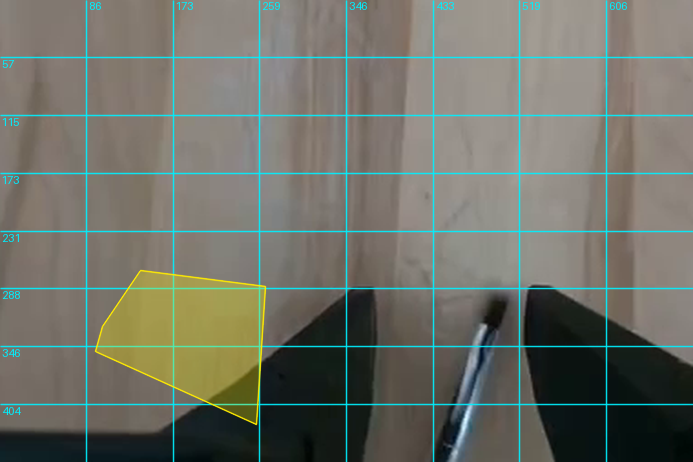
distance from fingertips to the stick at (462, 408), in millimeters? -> 17 mm.
